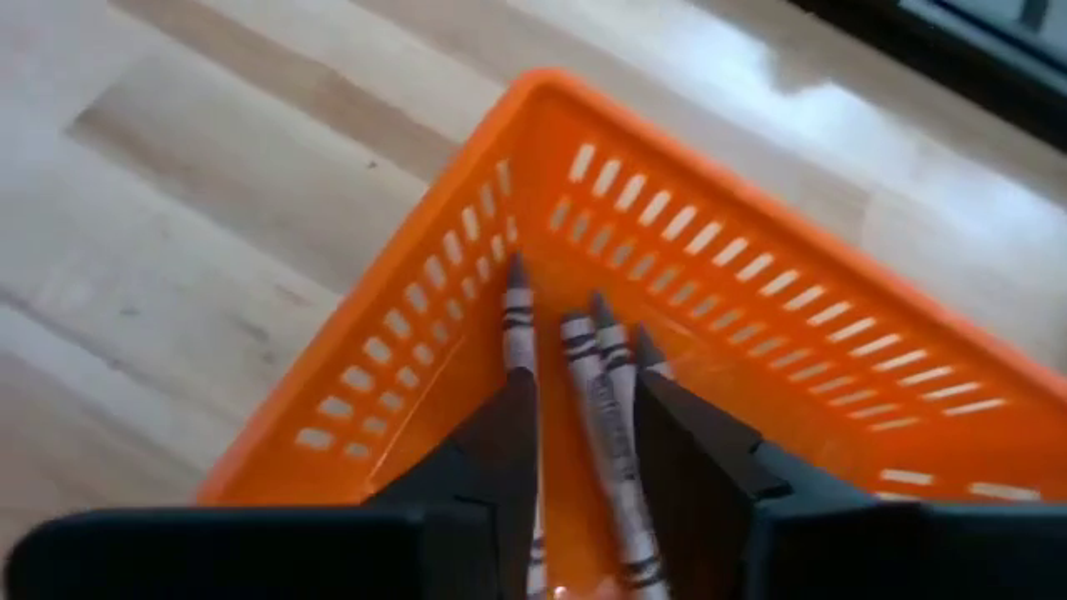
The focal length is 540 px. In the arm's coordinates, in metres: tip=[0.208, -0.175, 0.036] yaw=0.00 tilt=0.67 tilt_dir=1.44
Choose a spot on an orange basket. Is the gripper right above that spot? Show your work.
Orange basket: at (784, 300)
Where the gripper would land: (566, 412)
Offset right in the image ≈ 0.051 m
Offset up in the image ≈ 0.025 m
Image right, in the arm's axes = (cos(yaw), sin(yaw)) = (cos(0.00), sin(0.00)) = (1.000, 0.000)
Image up, in the arm's axes = (-sin(yaw), cos(yaw)) = (0.000, 1.000)
Move = offset right * image right + offset up * image up = 0.051 * (1.000, 0.000) + 0.025 * (0.000, 1.000) = (0.051, 0.025) m
New position = tip + move = (0.208, -0.175) + (0.051, 0.025) = (0.259, -0.150) m
Length of the move = sqrt(0.051^2 + 0.025^2) = 0.057 m
Lined up (within 0.02 m)? 0.057 >= 0.02, so no
